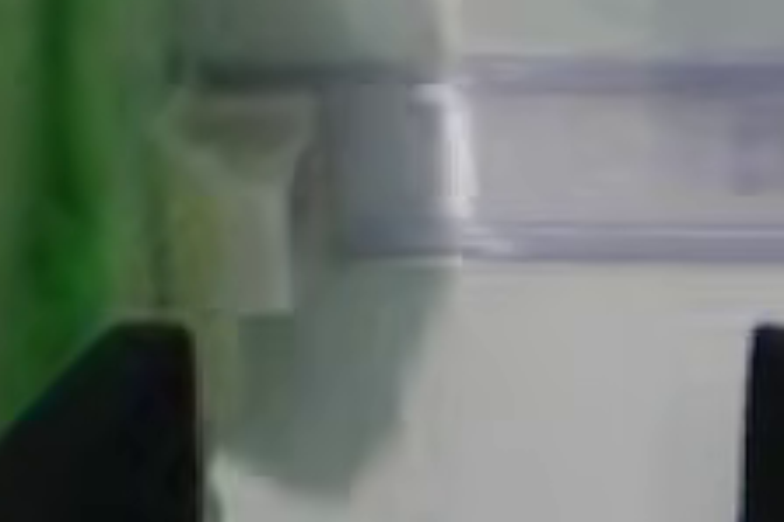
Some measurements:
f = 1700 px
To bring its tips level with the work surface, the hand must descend 0.15 metres.
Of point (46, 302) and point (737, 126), point (737, 126) is lower.
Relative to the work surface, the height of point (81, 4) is 0.07 metres.
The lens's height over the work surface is 0.26 metres.
